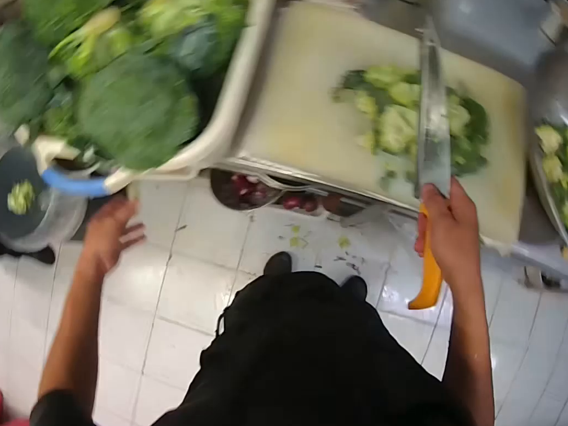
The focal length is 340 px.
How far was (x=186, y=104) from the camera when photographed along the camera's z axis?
308 millimetres

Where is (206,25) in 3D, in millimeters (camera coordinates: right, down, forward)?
(-74, -203, 314)

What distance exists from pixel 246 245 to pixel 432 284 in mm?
1034

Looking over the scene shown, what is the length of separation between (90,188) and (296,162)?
300mm

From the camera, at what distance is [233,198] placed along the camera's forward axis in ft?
3.361

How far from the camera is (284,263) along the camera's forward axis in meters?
1.343

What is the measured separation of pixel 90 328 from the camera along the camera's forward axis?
0.376 m

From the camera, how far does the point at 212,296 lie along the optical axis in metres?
1.338

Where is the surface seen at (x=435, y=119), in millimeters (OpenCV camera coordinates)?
(185, -113, 364)

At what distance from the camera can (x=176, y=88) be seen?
11.72 inches

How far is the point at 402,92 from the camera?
457 mm

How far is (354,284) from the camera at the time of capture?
1.271m

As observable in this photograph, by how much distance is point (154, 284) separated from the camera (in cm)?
134.3

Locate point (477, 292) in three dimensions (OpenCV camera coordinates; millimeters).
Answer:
(222, 80, 326)
